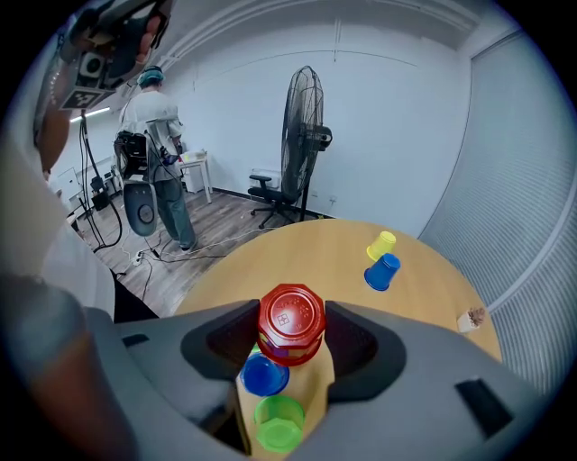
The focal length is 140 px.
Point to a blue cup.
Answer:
(264, 375)

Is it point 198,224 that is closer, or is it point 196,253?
point 196,253

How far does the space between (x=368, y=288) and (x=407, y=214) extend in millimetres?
1682

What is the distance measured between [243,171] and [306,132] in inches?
68.15

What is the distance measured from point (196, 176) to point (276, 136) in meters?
2.036

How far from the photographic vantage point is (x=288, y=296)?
0.298ft

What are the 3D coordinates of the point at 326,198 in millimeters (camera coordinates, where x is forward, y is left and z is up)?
(1795, -493, 487)

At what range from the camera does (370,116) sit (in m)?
1.011

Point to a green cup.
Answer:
(277, 424)

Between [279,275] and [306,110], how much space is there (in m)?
0.901

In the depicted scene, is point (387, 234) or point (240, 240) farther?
point (240, 240)

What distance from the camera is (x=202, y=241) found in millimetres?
1441

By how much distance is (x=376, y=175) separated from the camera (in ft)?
4.356

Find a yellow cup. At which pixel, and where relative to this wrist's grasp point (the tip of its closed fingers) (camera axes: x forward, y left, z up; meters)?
(380, 245), offset (0.240, -0.261, 0.021)

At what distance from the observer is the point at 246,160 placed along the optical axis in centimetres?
195.0

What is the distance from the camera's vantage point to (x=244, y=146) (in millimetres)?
1822

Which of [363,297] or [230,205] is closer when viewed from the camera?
[363,297]

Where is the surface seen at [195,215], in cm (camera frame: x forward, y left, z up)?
(186.8, 150.0, 28.9)

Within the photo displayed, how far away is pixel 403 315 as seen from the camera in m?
0.231

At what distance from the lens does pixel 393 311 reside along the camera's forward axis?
0.793 feet

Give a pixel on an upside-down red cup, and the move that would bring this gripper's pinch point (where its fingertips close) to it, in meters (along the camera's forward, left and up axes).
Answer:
(292, 315), offset (-0.024, -0.008, -0.001)
